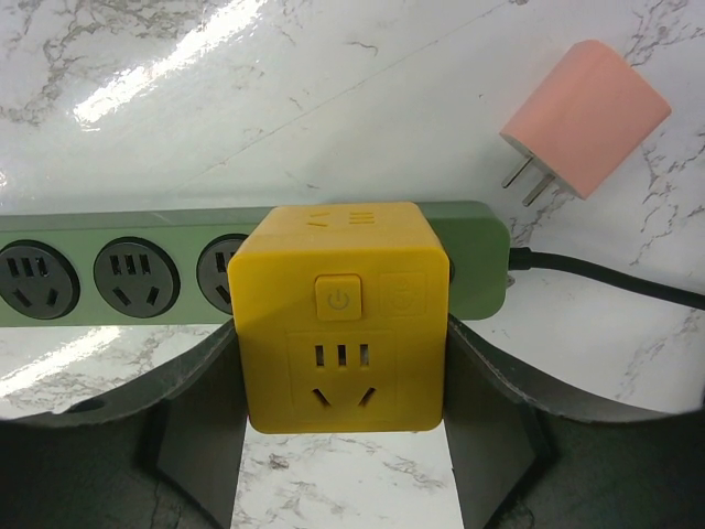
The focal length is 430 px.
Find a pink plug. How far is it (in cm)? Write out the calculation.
Position in the image: (590, 112)
Edges: (533, 92), (613, 171)
Apparent span = √((613 − 533)² + (171 − 92)²) = 112 px
True span ≈ 4.3 cm
Depth = focal length × true span ÷ apparent span = 430 × 4.3 ÷ 112 = 16.5 cm
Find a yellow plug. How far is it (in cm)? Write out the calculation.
Position in the image: (338, 287)
Edges: (234, 320), (446, 315)
Apparent span = √((446 − 234)² + (320 − 315)²) = 212 px
True span ≈ 5.8 cm
Depth = focal length × true span ÷ apparent span = 430 × 5.8 ÷ 212 = 11.8 cm
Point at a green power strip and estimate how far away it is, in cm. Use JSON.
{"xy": [474, 236], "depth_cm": 17.0}
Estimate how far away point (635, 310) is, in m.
0.21
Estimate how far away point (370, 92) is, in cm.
18.0
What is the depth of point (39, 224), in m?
0.19
